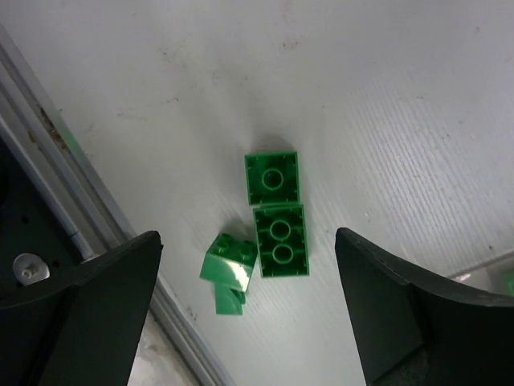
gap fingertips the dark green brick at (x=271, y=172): 6 cm
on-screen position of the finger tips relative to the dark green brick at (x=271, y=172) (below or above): below
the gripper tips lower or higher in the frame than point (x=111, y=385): higher
